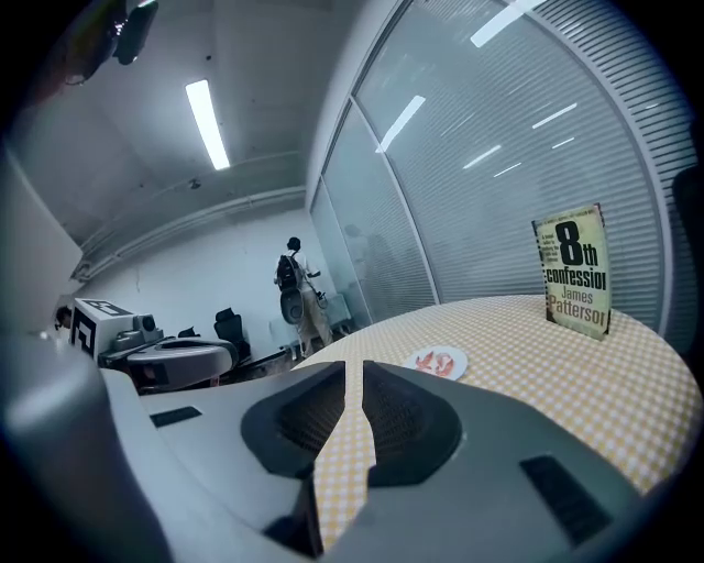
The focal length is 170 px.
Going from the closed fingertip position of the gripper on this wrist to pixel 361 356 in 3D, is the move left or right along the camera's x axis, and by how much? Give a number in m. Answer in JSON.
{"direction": "right", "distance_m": 0.035}

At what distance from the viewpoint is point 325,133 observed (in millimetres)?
1450

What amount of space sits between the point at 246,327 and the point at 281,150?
3.124 metres

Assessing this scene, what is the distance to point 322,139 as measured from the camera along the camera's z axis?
1533 millimetres

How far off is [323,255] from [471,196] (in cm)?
253.2

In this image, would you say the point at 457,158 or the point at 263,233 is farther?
the point at 263,233

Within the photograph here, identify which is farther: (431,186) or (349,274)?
(349,274)

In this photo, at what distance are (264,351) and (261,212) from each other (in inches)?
99.74

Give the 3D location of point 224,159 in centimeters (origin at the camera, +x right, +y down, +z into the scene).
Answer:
(-153.9, -145.4, 143.7)

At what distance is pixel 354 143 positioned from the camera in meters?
1.162

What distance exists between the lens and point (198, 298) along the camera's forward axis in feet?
7.554

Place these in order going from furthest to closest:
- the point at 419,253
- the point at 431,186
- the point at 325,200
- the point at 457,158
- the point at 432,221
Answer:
the point at 325,200
the point at 419,253
the point at 432,221
the point at 431,186
the point at 457,158

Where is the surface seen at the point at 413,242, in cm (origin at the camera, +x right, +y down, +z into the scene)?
(38.7, -24.7, 102.4)

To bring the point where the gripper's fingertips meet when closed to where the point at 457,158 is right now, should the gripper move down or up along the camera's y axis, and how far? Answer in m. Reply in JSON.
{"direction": "up", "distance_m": 0.606}

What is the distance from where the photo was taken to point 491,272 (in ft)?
2.069

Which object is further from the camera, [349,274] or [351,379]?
[349,274]

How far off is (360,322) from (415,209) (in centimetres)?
178.5

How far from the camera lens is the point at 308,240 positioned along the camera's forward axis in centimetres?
296.3

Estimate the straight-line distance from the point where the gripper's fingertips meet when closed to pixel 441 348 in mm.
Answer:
390

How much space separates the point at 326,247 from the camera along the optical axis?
2656mm

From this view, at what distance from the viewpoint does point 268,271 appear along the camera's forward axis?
9.026 feet

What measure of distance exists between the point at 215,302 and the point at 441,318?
3.294 m

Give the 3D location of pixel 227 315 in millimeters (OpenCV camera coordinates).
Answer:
(-1994, 544, 2243)

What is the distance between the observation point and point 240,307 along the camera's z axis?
253.4cm

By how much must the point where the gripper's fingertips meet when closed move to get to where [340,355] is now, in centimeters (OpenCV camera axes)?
(-3.9, 22.4, 47.5)

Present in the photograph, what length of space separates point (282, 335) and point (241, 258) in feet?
5.153

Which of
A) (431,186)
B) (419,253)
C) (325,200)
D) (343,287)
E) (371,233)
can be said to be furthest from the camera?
(343,287)
